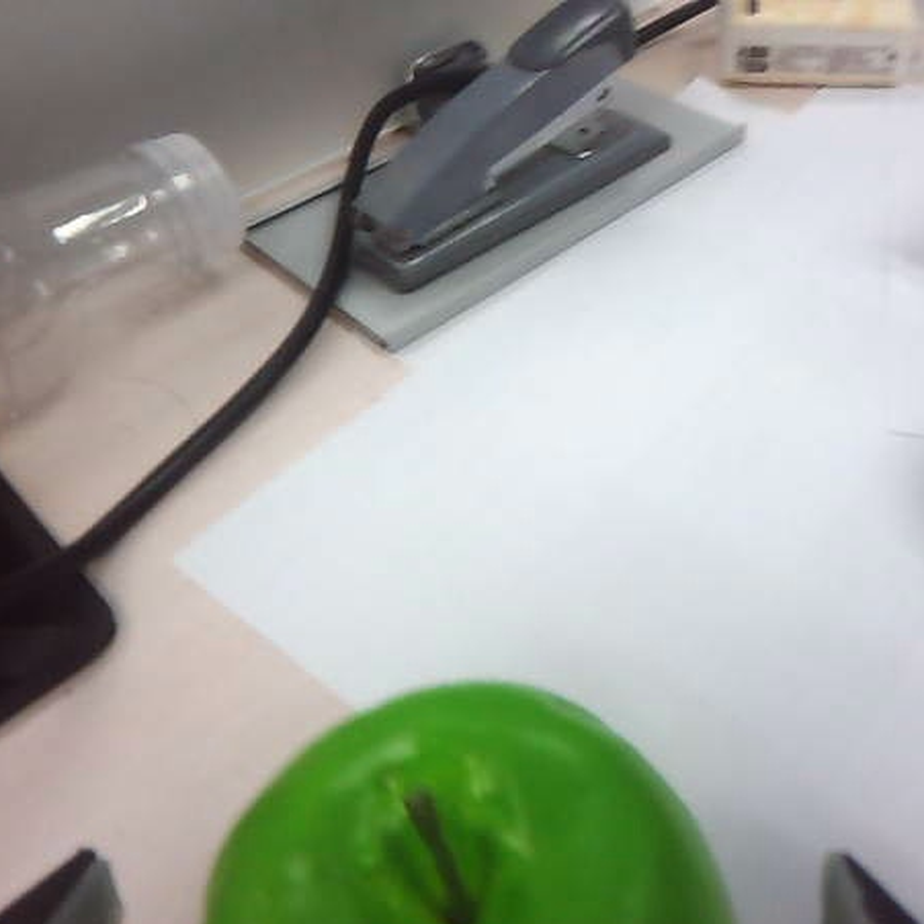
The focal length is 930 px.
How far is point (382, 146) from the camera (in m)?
0.38
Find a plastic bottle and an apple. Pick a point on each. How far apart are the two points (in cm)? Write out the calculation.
Plastic bottle: pixel (5, 265), depth: about 26.1 cm
Apple: pixel (468, 834), depth: about 13.0 cm
Gap across the image: about 17.9 cm
Depth gap = 26.1 - 13.0 = 13.1 cm
Distance = sqrt(gap across the image^2 + depth gap^2) = sqrt(17.9^2 + 13.1^2) = 22.2 cm
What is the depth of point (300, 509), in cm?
25.7
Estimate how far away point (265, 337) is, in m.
0.31
